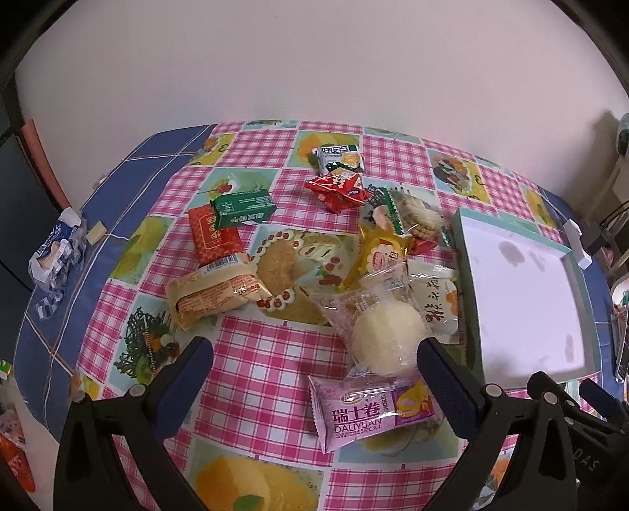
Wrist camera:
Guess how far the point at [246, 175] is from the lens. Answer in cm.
34.4

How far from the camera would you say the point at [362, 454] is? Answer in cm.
15.3

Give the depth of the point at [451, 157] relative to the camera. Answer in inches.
14.9

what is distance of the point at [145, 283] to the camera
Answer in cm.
23.8

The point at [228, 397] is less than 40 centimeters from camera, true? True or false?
True.

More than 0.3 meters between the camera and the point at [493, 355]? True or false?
False.

